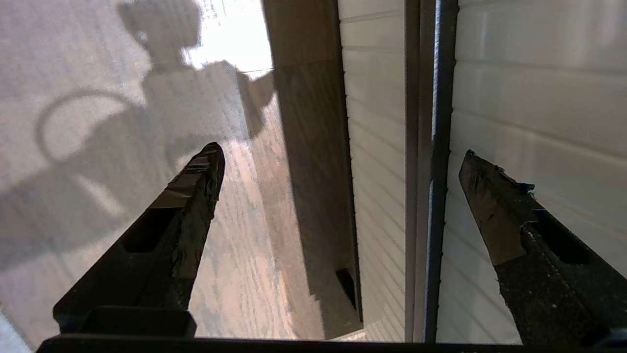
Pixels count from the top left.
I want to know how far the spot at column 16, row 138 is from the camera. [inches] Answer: around 13.2 inches
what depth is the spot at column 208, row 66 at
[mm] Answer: around 358 millimetres
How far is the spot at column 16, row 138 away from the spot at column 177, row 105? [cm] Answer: around 16.8 centimetres
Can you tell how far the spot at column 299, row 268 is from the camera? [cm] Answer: around 50.1 centimetres
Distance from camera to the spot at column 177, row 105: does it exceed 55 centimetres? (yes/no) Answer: no
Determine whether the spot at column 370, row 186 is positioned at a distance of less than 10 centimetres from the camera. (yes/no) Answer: no
